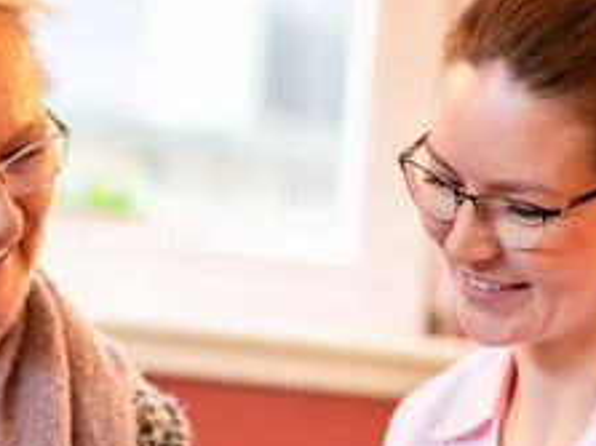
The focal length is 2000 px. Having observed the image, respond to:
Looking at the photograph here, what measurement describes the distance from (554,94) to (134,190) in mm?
1521

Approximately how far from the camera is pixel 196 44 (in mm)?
3116

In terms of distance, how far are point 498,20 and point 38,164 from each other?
0.47 meters

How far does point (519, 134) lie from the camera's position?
1.60m

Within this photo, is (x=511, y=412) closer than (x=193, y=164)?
Yes

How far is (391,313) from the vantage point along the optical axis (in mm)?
3044

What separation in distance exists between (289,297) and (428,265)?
0.21 metres

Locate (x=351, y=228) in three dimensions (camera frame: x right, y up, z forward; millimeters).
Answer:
(81, -8, 3078)

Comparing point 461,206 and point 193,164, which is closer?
point 461,206

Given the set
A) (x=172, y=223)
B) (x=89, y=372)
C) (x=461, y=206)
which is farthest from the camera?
(x=172, y=223)

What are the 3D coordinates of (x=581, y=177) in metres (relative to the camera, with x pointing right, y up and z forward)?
(0.22, 0.04, 1.60)

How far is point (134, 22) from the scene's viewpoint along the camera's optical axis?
310 centimetres

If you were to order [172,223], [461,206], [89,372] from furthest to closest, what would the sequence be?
[172,223]
[89,372]
[461,206]

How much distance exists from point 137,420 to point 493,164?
1.87 feet

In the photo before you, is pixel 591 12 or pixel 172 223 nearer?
pixel 591 12

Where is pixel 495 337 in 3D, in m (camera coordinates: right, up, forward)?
(0.16, -0.09, 1.65)

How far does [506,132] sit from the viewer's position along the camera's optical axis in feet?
5.25

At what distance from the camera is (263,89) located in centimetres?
312

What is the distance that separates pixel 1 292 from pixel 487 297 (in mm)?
470

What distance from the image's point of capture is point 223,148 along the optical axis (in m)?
3.10

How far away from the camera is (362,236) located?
10.0 feet

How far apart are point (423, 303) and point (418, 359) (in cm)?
22

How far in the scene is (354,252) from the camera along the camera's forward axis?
3.06 m
